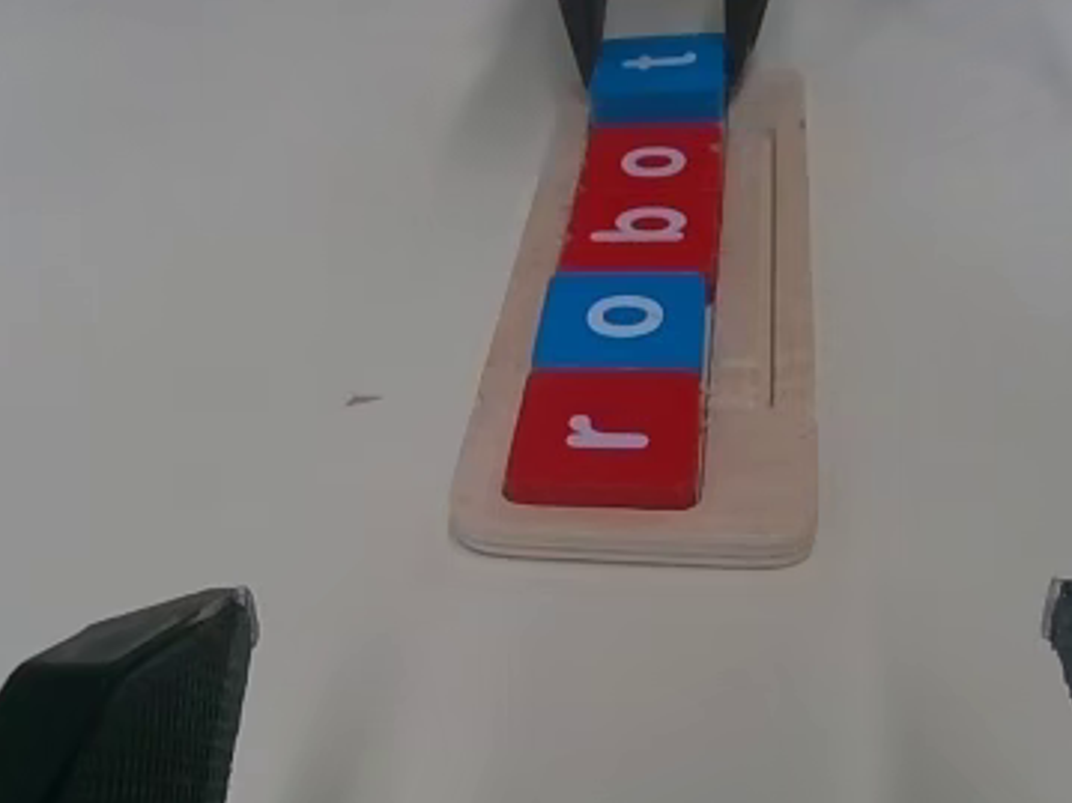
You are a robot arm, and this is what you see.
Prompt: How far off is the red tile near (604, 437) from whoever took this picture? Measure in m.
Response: 0.195 m

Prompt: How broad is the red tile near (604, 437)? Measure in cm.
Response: 3.1 cm

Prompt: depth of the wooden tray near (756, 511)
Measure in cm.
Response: 18.8 cm

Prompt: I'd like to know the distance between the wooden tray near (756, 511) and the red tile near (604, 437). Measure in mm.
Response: 28 mm

